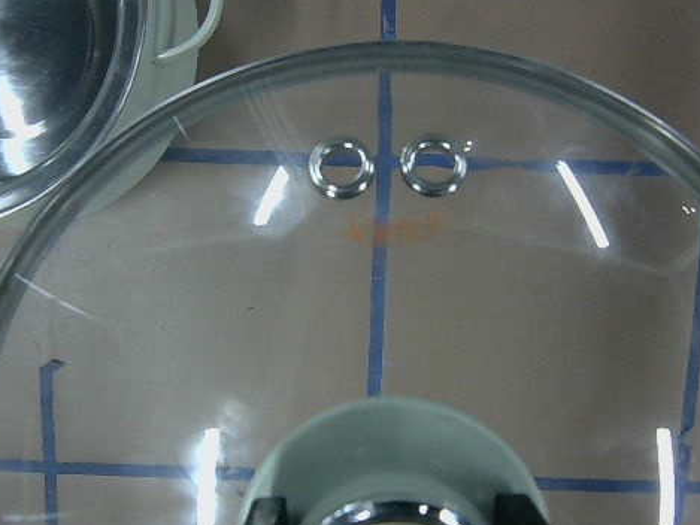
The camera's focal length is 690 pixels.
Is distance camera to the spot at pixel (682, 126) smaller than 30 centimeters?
No
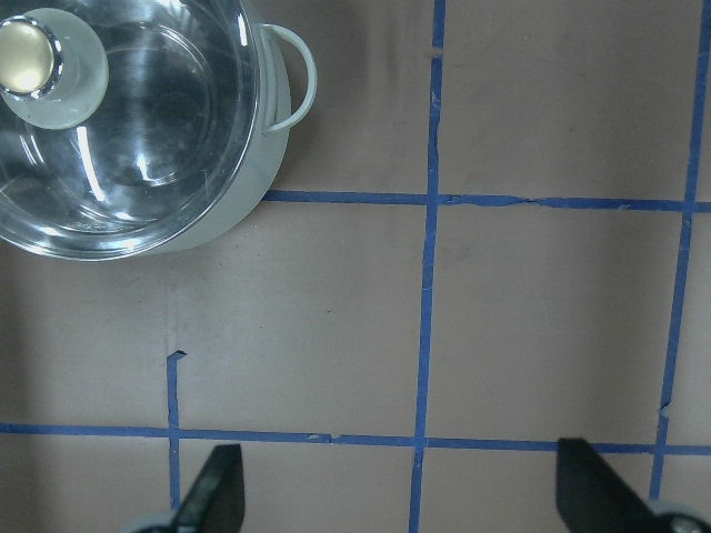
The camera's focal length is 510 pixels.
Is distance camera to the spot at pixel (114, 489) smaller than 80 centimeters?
Yes
